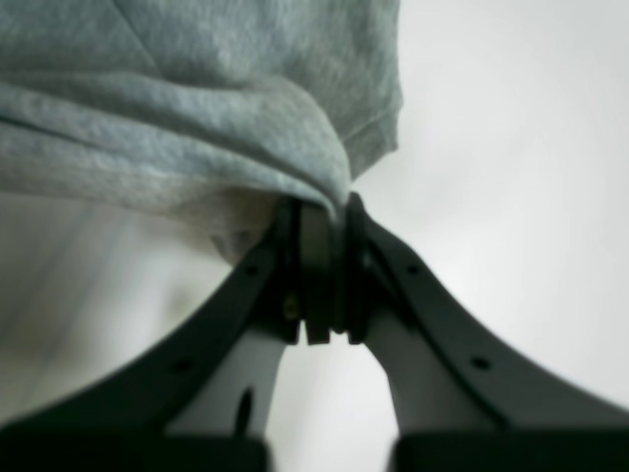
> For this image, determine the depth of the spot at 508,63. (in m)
0.22 m
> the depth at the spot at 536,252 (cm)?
23 cm
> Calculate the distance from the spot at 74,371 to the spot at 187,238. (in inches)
3 in
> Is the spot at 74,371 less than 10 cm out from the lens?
no
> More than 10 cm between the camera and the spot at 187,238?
yes
